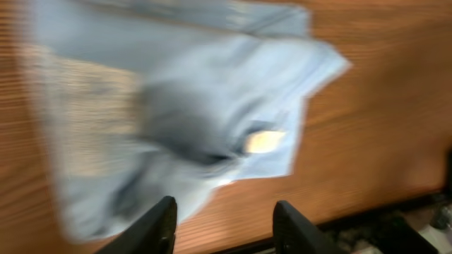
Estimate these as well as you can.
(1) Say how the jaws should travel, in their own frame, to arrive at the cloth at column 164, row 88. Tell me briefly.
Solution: Approximately 58 mm to the left, 11 mm up and 135 mm forward.
